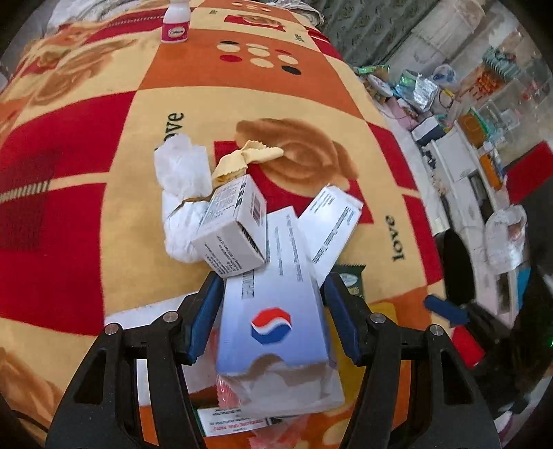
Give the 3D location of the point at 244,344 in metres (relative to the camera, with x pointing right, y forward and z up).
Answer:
(-0.013, 0.080, -0.050)

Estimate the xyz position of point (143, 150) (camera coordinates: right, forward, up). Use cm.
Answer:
(-13.1, 17.5, 7.6)

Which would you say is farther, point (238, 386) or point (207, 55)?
point (207, 55)

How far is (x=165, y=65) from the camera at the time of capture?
0.224 m

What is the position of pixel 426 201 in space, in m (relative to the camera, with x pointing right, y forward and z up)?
(1.158, 1.309, 0.186)

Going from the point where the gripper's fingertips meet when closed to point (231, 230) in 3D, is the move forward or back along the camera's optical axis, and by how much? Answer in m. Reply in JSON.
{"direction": "back", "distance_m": 0.026}

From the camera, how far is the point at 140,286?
137 millimetres

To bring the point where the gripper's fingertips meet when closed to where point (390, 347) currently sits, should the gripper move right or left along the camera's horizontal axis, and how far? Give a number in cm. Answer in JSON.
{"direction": "right", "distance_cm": 4.0}

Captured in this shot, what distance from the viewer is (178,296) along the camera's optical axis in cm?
14.5

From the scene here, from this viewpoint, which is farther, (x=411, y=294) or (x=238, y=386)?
(x=411, y=294)

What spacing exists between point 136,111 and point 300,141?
205 mm

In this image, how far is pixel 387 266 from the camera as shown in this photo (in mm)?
225

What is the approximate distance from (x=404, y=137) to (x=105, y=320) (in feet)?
7.112

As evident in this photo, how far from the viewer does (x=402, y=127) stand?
162.9cm

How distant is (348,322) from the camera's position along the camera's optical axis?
7.4 cm

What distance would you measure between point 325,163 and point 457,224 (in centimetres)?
182.0

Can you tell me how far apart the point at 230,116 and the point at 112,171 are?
145 mm

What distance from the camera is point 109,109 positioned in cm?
17.3

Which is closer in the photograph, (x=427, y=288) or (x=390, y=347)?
(x=390, y=347)

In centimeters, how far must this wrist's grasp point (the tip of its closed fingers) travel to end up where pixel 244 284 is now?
2.7

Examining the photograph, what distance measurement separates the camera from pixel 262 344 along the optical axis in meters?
0.079

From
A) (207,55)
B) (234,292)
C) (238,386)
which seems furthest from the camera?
(207,55)

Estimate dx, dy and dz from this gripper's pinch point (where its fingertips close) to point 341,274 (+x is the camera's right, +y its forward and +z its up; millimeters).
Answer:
(63, 57, -10)

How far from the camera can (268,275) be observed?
0.110m

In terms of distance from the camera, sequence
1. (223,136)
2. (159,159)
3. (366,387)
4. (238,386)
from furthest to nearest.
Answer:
(223,136)
(159,159)
(238,386)
(366,387)

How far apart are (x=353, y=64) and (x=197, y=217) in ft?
8.801
